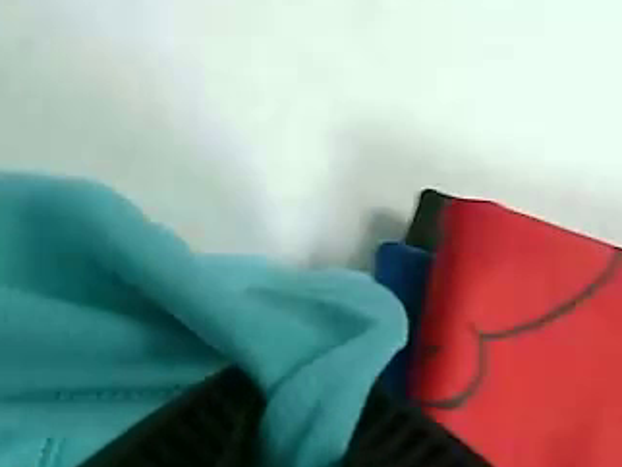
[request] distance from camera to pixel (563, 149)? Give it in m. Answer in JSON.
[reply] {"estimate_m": 0.295}
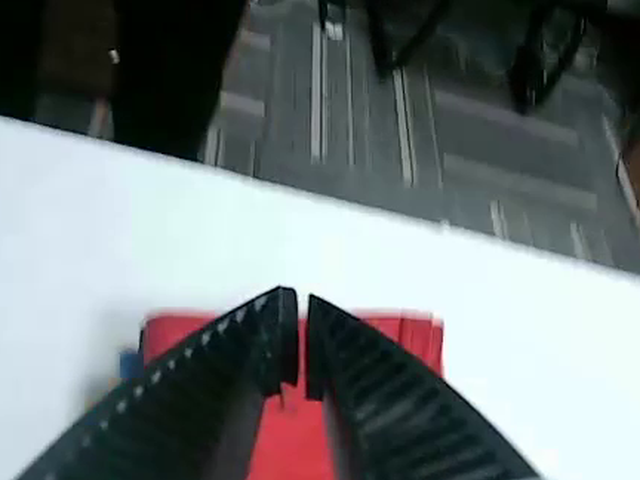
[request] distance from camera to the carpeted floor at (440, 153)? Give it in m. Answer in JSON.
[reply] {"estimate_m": 1.737}
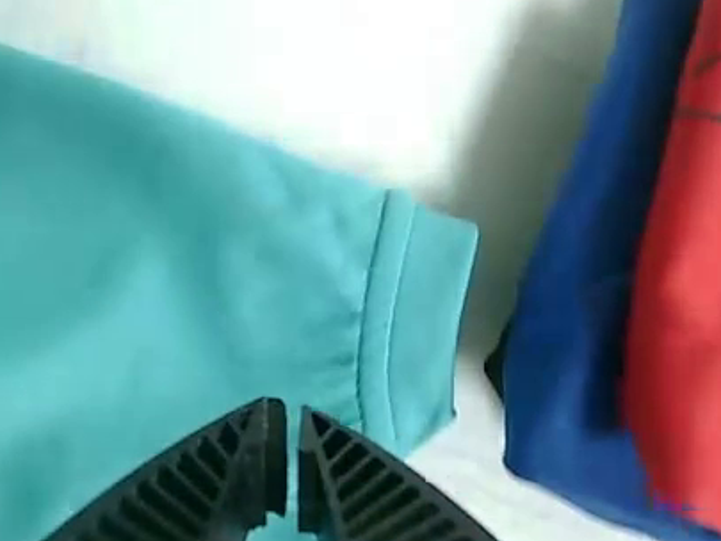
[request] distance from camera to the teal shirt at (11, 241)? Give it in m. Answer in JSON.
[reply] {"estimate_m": 0.209}
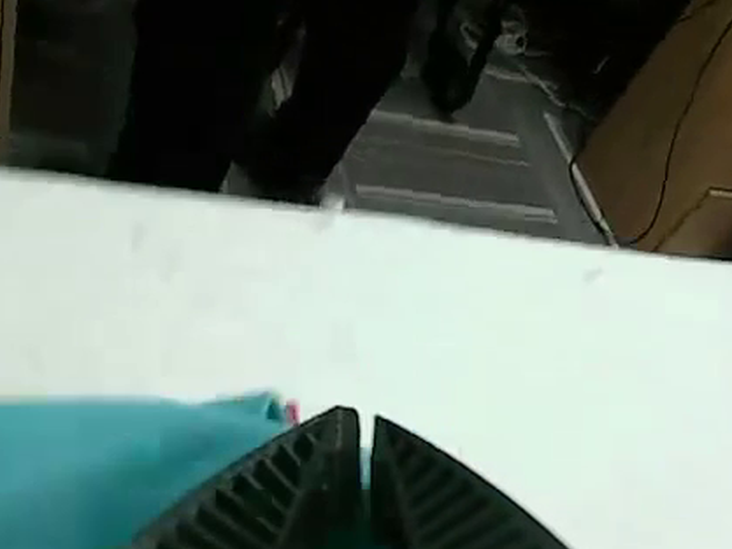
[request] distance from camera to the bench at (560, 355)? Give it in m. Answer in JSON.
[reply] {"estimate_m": 0.311}
